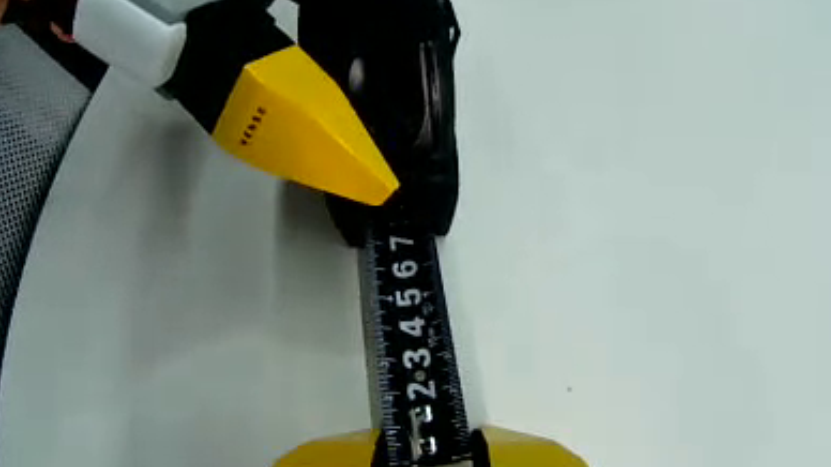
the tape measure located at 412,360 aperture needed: 2.5 cm
